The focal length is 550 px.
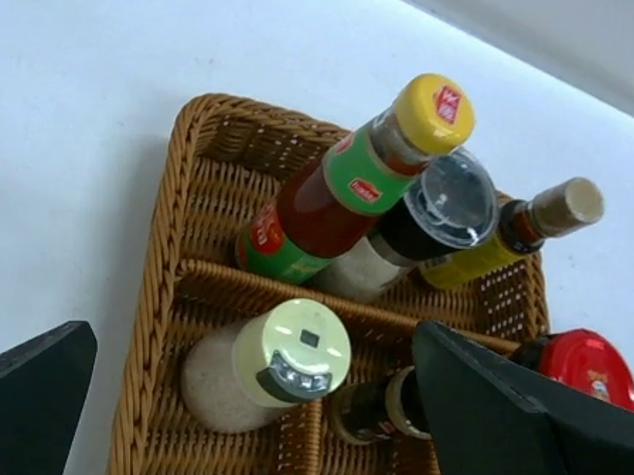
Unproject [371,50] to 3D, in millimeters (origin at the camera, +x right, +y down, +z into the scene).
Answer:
(50, -177, 540)

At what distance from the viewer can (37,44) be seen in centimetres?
37.2

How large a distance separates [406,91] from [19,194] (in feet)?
0.793

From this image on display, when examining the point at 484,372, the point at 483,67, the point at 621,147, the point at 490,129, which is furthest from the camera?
the point at 621,147

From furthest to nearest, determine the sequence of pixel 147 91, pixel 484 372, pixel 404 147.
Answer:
1. pixel 147 91
2. pixel 404 147
3. pixel 484 372

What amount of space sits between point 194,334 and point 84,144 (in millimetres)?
148

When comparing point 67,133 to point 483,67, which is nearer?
point 67,133

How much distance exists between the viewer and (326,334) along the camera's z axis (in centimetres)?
25.9

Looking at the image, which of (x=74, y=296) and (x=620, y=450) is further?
(x=74, y=296)

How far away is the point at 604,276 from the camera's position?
581 mm

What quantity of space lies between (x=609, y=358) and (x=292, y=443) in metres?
0.180

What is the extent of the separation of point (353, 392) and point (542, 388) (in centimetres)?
26.1

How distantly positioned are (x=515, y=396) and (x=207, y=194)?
12.35 inches

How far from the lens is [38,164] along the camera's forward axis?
34.0 centimetres

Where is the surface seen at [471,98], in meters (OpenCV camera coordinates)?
(0.157, -0.141, 0.587)

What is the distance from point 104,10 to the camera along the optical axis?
410 mm

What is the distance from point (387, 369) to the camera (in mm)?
397

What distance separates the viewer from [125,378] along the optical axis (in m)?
0.258

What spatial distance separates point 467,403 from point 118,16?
40.6 centimetres

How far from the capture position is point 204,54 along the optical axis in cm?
44.0

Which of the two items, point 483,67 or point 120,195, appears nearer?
point 120,195

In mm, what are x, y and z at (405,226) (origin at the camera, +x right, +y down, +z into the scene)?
(46, -5, 297)

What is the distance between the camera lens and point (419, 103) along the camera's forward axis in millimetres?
227
